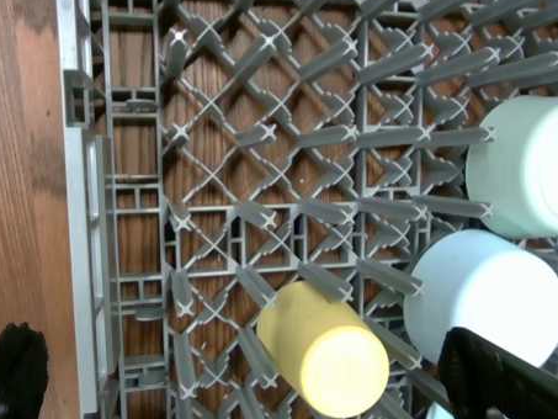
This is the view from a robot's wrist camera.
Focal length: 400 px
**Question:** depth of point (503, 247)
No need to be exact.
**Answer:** Point (503, 247) is at a depth of 12 inches.

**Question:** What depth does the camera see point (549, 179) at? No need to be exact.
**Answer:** Point (549, 179) has a depth from the camera of 12 inches.

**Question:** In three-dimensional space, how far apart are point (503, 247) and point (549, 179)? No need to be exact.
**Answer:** Point (549, 179) lies at a distance from point (503, 247) of about 2 inches.

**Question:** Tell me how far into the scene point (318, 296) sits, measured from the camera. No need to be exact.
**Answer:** Measured from the camera, point (318, 296) is 11 inches away.

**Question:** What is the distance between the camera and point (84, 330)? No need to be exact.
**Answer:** Measured from the camera, point (84, 330) is 8 inches away.

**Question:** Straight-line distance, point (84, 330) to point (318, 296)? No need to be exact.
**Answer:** The actual distance between point (84, 330) and point (318, 296) is close to 6 inches.

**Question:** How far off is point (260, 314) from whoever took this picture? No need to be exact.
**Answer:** The distance between the lens and point (260, 314) is 12 inches.

